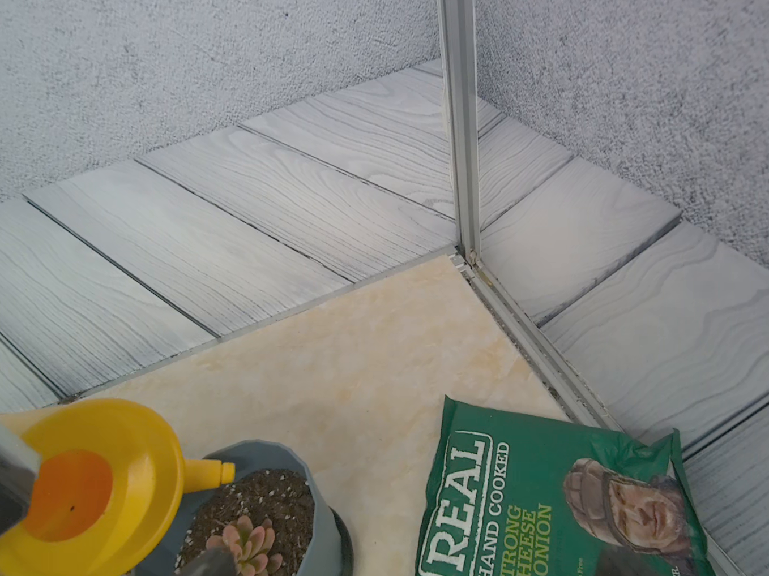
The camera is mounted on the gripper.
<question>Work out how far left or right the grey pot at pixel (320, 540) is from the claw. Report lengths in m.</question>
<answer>0.071 meters left</answer>
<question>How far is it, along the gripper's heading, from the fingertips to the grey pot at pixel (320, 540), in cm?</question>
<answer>12.2 centimeters</answer>
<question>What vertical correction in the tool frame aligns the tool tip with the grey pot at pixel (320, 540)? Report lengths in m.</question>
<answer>0.159 meters down</answer>
